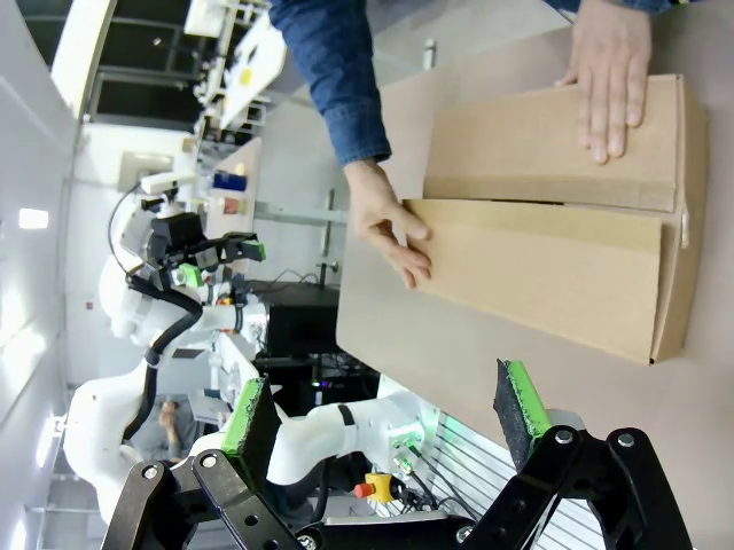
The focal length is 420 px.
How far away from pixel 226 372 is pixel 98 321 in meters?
3.763

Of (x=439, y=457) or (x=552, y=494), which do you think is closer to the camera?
(x=552, y=494)

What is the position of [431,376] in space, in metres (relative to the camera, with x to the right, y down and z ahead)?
(0.109, 0.153, 0.683)

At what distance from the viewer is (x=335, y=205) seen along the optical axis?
2.851 metres

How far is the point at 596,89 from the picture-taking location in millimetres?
313

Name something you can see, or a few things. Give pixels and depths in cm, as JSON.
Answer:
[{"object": "box", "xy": [549, 268], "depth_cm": 37.4}]

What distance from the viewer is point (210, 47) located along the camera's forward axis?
4.834 m

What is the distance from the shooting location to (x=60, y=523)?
2.774 m

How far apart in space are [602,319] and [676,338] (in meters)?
0.085

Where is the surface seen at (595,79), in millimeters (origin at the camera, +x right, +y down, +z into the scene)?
(211, -189, 311)

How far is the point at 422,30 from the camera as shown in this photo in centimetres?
214.0

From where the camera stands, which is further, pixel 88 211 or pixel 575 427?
pixel 88 211

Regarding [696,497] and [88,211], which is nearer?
[696,497]

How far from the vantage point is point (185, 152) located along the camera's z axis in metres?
5.261

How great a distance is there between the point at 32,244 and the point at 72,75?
100.22 inches

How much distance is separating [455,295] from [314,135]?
9.994 feet

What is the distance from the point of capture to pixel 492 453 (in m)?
0.720

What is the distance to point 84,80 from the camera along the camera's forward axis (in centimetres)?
410.7
